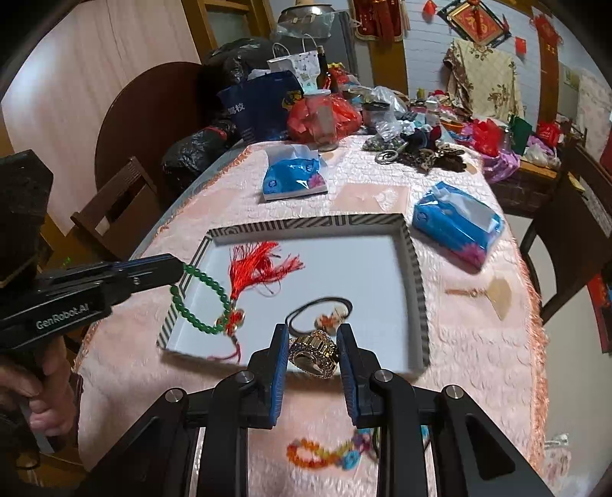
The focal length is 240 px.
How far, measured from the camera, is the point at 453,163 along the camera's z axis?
44.0 centimetres

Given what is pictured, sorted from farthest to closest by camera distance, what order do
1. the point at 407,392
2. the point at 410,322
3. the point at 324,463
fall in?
the point at 410,322
the point at 324,463
the point at 407,392

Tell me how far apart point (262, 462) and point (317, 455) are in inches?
2.36

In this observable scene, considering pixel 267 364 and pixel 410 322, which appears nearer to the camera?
pixel 267 364

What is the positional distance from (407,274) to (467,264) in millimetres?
101

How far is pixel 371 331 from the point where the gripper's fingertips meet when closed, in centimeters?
15.0

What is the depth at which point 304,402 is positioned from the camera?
22.2cm

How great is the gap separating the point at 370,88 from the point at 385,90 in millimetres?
89

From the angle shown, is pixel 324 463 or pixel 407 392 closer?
pixel 407 392

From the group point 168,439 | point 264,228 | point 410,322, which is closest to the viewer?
point 168,439

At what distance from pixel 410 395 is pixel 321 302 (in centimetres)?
23.1

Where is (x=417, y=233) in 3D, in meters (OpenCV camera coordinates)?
(0.173, -0.059, 0.339)

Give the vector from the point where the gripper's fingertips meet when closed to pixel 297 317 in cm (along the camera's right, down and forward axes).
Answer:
(-1.4, 2.0, 16.0)

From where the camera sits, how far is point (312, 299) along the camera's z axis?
0.30m

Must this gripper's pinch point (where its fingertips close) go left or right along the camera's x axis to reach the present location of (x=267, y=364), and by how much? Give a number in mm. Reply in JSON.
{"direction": "left", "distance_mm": 18}

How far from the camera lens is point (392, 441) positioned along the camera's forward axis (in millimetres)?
49

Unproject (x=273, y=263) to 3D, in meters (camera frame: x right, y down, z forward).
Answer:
(-0.051, -0.011, 0.354)

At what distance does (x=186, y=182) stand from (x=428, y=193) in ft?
2.78

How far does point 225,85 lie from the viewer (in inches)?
34.99

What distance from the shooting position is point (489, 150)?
1077 mm

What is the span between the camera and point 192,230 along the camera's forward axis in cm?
47.2

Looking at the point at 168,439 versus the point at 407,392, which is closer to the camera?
the point at 168,439

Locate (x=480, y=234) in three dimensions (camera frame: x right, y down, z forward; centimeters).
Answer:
(23.0, -4.9, 25.1)

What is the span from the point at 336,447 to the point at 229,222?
0.43 m

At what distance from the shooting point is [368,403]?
6.9 centimetres

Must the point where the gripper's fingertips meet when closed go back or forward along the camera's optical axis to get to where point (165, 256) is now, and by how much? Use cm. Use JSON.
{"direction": "forward", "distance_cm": 2.1}

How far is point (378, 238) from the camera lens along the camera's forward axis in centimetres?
34.4
